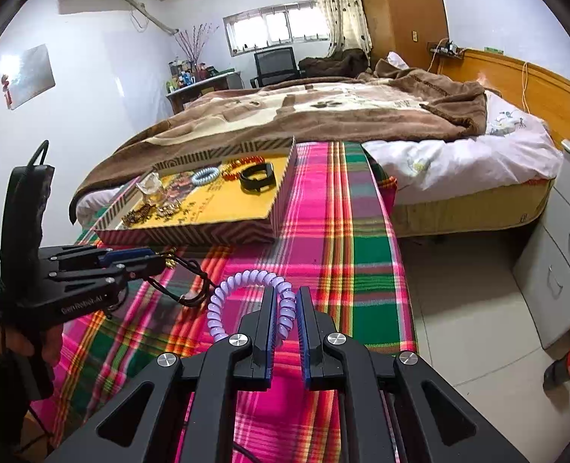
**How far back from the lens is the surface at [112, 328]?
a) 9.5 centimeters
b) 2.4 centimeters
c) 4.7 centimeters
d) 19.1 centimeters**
d

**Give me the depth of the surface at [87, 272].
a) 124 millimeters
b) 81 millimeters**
a

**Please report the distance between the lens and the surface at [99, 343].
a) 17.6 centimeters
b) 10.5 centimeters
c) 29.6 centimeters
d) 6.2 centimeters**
a

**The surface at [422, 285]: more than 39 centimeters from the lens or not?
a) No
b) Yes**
b

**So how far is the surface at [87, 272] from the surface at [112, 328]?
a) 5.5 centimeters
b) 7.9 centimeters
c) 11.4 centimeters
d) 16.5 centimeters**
c

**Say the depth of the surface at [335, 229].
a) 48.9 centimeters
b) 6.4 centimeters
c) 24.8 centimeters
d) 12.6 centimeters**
c

